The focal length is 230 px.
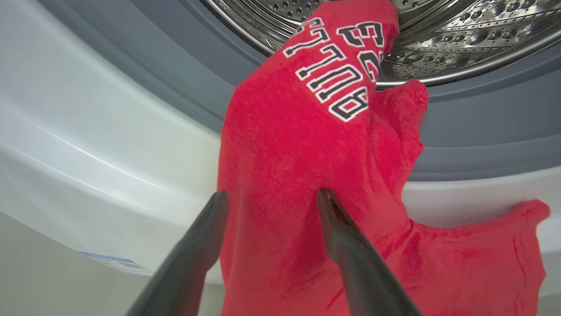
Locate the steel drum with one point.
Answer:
(448,30)

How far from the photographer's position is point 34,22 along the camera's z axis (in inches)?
2.92

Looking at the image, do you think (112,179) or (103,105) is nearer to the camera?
(103,105)

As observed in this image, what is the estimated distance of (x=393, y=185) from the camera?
0.101m

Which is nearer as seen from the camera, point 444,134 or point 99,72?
point 99,72

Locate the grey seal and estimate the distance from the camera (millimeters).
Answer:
(495, 113), 114 millimeters

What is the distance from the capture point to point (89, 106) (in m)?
0.097

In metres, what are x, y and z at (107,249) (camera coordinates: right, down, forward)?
(-0.168, 0.090, 0.217)

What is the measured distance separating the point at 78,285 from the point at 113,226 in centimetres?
28.8

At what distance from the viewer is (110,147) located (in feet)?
0.377

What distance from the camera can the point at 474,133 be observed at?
0.110m

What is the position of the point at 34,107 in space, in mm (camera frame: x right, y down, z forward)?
(-111, -23, 96)

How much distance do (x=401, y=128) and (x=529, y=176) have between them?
0.081 m

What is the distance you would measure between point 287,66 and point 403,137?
0.196 feet

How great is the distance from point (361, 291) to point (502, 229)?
128mm

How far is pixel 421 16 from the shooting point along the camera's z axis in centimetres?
31.0

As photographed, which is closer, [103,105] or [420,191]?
[103,105]

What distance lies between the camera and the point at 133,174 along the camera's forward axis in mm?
129

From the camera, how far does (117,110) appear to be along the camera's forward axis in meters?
0.098
